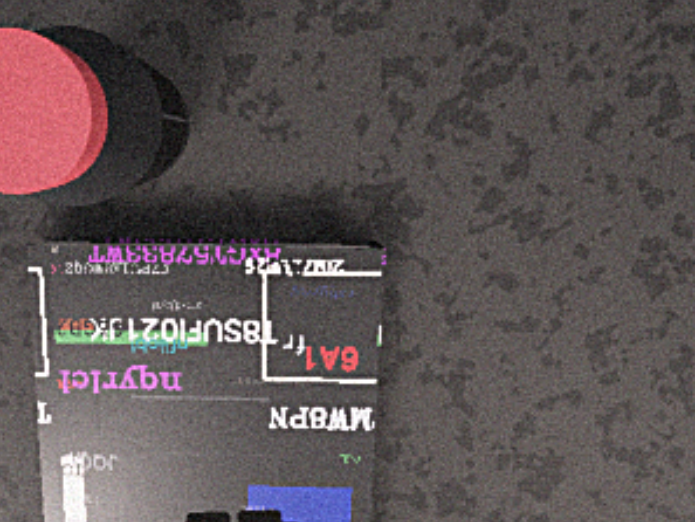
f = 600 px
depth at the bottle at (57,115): 4.0 inches
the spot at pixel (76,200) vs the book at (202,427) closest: the spot at pixel (76,200)
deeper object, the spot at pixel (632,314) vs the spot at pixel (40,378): the spot at pixel (632,314)
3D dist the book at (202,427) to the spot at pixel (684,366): 7.4 inches
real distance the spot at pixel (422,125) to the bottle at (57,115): 5.9 inches
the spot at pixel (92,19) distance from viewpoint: 7.8 inches
